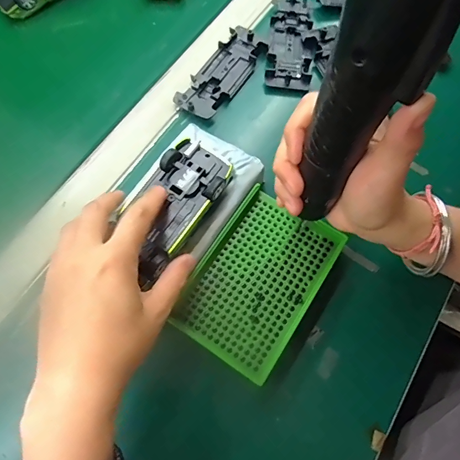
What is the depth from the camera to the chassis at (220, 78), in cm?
38.5
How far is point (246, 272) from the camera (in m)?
0.292
